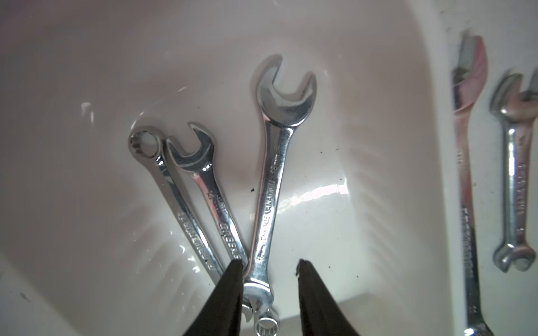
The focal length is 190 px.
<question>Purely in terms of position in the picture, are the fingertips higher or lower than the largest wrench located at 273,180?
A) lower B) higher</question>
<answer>A) lower</answer>
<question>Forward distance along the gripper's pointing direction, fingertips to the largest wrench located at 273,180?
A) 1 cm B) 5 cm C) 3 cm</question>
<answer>B) 5 cm</answer>
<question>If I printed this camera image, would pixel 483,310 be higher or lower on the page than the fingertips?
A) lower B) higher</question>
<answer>A) lower</answer>
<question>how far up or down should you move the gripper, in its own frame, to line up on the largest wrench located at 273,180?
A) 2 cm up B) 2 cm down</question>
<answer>A) 2 cm up</answer>
